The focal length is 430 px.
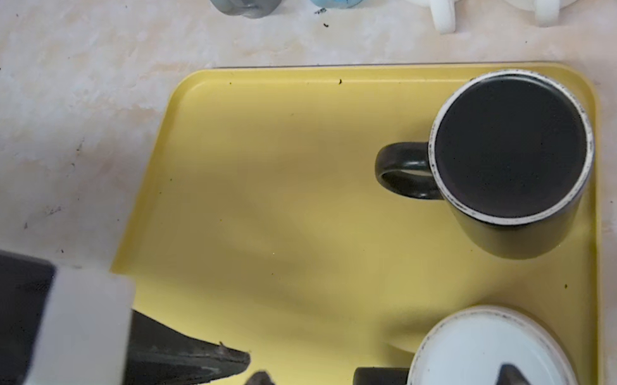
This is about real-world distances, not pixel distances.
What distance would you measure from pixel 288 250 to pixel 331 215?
1.69 inches

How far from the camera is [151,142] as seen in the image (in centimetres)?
45.9

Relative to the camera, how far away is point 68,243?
46.5 cm

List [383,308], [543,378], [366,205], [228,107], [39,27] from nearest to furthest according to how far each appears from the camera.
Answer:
[543,378] → [383,308] → [366,205] → [228,107] → [39,27]

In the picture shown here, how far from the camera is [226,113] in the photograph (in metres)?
0.423

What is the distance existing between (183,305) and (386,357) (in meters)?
0.177

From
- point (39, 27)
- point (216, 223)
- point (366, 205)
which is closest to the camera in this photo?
point (366, 205)

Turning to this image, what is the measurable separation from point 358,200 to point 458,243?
8.4 cm

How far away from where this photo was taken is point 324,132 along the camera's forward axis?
1.204ft

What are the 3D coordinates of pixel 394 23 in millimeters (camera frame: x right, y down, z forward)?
(80, -145, 370)

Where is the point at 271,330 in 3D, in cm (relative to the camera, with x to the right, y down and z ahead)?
(-2.4, 9.5, 33.8)

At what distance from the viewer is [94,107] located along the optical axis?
20.22 inches

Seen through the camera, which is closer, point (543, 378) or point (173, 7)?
point (543, 378)

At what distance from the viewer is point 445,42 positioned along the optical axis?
34.1 cm

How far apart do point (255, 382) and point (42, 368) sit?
48 mm

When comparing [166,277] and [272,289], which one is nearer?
[272,289]

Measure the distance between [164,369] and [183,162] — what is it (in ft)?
0.783

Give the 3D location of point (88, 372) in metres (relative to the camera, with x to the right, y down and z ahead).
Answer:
(-0.050, 0.039, 0.115)

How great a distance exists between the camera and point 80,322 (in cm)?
11.9

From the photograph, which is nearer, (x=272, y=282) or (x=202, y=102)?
(x=272, y=282)

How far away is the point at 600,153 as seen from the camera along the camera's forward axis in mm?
261

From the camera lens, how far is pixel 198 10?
19.36 inches

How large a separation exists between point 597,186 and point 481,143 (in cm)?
11.2
